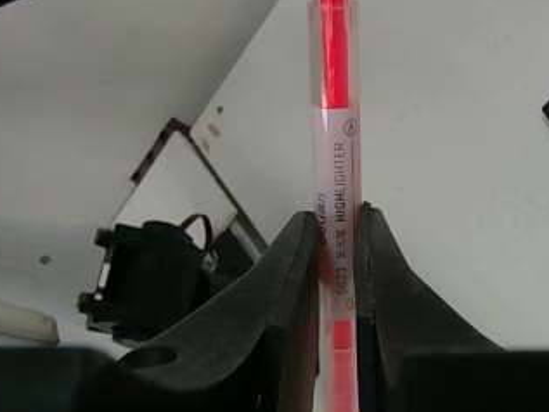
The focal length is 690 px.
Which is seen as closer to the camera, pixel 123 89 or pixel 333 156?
pixel 333 156

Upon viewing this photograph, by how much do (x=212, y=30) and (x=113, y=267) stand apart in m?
0.388

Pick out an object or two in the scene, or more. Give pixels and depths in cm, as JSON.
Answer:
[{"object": "thin red pen", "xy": [329, 63], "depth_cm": 13.0}]

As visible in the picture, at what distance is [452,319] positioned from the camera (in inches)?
3.35

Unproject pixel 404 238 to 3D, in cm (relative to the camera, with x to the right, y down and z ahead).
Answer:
(9.5, 2.3, 49.8)

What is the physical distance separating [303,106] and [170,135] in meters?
0.230

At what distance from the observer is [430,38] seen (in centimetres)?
54.6

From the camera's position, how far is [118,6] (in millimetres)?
740

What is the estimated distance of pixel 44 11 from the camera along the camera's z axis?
2.347ft

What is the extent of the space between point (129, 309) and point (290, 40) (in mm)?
348

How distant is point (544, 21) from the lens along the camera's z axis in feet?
1.510

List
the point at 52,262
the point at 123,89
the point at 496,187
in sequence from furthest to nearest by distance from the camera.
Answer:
the point at 123,89, the point at 52,262, the point at 496,187

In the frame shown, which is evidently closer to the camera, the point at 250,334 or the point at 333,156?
the point at 250,334

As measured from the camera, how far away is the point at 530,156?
1.426 feet

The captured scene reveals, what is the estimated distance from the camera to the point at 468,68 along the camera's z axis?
50.3cm

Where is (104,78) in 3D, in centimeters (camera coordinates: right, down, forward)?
(-18.6, -14.2, 77.7)

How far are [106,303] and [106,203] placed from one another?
0.395 meters

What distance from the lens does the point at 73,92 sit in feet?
2.534
